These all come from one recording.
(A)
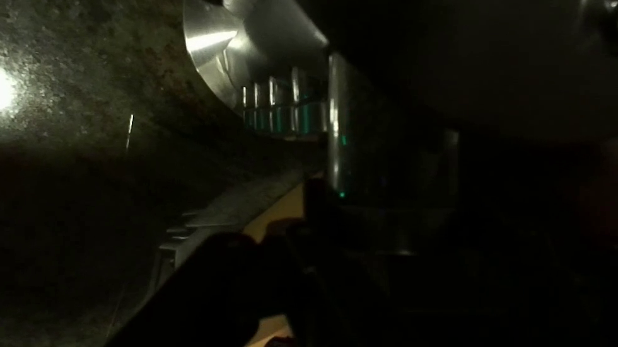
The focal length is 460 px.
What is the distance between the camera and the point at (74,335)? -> 0.420 m
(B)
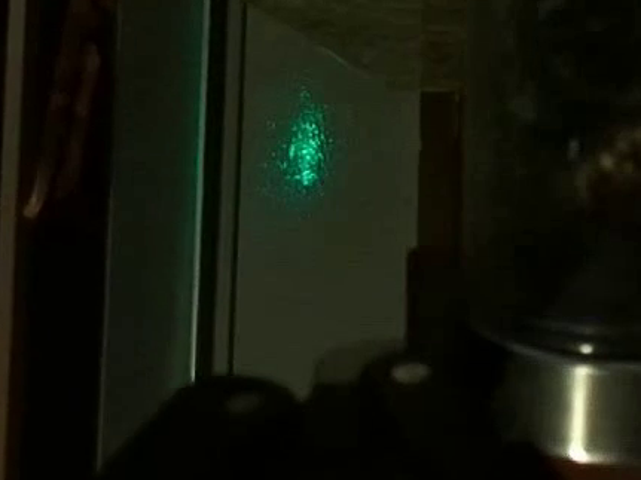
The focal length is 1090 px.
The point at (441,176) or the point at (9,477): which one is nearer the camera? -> the point at (441,176)
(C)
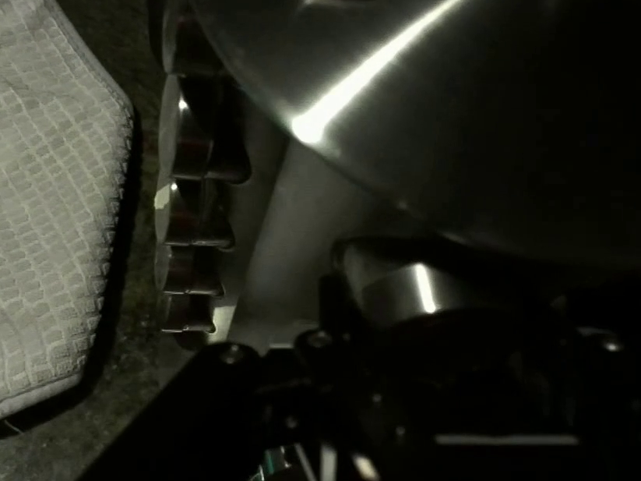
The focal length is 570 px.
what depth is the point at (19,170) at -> 0.462 m
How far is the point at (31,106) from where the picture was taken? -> 0.495 m
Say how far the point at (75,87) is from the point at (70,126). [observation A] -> 0.034 m
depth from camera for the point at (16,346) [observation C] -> 0.373 m
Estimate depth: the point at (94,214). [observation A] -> 0.410 m
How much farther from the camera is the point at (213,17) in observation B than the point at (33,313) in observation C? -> 0.216 m
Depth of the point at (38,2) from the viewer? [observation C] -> 0.555 m
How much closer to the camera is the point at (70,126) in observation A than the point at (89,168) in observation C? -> 0.061 m
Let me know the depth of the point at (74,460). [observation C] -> 0.371 m
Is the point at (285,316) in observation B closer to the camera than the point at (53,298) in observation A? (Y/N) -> N
